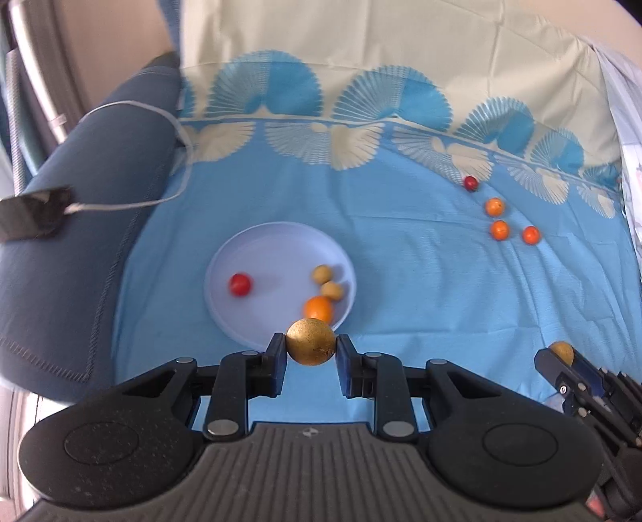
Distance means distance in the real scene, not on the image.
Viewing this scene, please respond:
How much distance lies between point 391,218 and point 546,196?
1.517 feet

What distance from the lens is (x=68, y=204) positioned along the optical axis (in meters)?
0.26

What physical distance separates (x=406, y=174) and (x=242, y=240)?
0.34 metres

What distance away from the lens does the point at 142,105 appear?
41.4 centimetres

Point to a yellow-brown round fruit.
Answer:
(311, 341)

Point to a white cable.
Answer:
(133, 205)

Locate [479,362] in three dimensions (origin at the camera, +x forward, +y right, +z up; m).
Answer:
(0.344, 0.225, -0.127)

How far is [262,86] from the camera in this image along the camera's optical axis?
538 millimetres

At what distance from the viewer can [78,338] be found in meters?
0.26

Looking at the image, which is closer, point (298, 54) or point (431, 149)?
point (298, 54)

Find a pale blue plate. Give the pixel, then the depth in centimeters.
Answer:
(257, 249), 41.5 centimeters

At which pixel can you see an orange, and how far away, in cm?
[318,308], 35.1 cm

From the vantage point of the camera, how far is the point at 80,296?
275 mm

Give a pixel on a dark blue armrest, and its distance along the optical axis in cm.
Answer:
(100,181), 32.3 cm

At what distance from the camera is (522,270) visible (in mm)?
433

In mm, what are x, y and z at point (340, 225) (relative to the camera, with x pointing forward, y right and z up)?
(463, 44, 68)

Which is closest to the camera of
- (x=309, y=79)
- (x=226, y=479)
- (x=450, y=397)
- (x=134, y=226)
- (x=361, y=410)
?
(x=226, y=479)

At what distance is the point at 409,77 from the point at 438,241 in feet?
1.23

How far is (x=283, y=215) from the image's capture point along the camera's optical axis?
46.3cm

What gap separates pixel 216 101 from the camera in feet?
1.76

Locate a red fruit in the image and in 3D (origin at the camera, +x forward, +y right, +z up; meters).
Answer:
[240, 284], at (0.366, -0.091, -0.020)

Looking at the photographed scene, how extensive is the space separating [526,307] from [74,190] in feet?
2.24

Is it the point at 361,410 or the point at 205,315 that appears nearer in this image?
the point at 361,410
